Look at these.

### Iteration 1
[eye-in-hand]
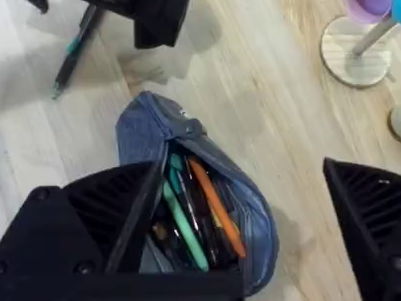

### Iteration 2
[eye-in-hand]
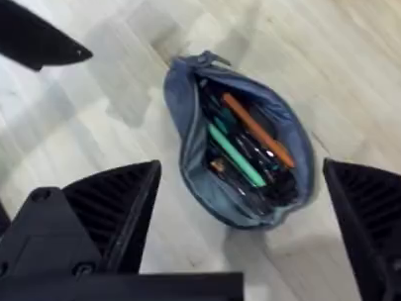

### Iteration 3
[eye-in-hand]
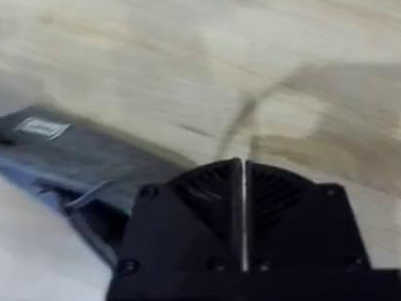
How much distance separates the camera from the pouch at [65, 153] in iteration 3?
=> That's 11.4 inches.
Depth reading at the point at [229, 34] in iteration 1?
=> Somewhere near 17.8 inches.
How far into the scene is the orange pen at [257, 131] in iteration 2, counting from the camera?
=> The camera is 15.9 inches from the orange pen at [257, 131] in iteration 2.
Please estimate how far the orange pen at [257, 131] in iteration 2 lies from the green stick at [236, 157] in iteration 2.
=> About 1.5 inches, straight-line.
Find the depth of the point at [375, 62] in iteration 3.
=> Roughly 11.1 inches.
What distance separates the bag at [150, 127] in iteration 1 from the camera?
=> Its depth is about 13.8 inches.
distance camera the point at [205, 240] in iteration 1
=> 14.4 inches.
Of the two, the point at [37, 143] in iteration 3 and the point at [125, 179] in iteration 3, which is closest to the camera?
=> The point at [125, 179] in iteration 3 sits closer.
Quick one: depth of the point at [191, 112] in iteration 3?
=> 12.9 inches, roughly.
